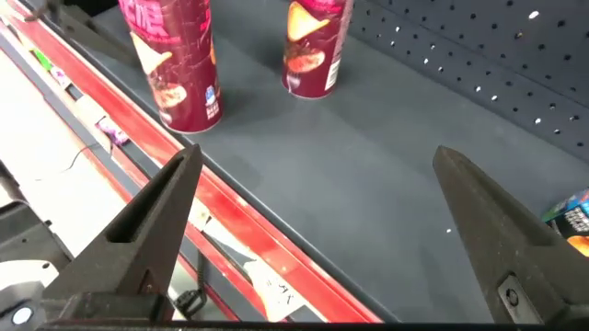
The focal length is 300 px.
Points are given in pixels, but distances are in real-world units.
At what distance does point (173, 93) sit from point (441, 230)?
0.26m

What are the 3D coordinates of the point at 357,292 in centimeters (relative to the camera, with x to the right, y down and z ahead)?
(4.9, 9.4, 22.3)

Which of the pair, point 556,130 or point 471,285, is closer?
point 471,285

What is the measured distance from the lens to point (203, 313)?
98.9 cm

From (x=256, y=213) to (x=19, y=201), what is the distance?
33.7 centimetres

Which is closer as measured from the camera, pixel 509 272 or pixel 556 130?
pixel 509 272

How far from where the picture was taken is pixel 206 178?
0.28m

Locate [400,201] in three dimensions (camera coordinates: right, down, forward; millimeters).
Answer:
(99, 33, 274)

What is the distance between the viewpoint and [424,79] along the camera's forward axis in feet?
1.26

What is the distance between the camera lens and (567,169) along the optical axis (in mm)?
315

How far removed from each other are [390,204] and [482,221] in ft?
0.61

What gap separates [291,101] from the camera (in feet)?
1.11

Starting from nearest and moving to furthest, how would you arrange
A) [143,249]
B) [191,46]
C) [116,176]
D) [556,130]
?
[143,249] → [191,46] → [556,130] → [116,176]

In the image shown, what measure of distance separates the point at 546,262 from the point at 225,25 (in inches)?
17.43

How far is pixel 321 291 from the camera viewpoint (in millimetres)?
233

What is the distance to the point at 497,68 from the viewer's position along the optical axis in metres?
0.34

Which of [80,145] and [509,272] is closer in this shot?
[509,272]

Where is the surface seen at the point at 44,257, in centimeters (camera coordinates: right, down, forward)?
(-29.3, 10.9, 35.7)

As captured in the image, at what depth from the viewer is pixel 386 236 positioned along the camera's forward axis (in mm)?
253

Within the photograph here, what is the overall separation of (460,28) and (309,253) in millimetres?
306

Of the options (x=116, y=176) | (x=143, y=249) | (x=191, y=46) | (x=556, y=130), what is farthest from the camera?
(x=116, y=176)

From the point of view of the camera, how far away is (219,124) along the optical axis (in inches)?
12.21
